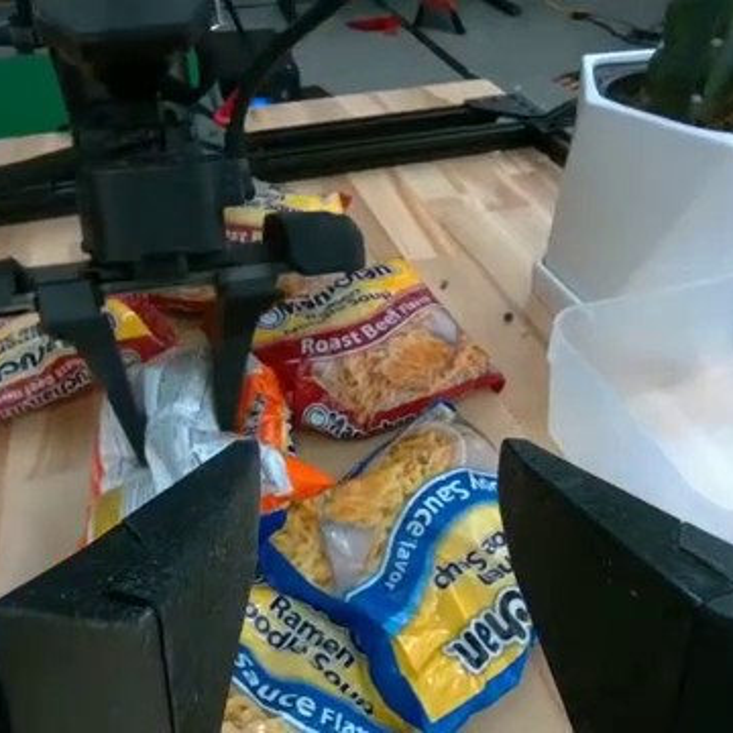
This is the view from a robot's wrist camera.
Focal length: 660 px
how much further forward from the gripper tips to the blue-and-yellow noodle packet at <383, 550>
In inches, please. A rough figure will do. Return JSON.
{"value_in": 4}
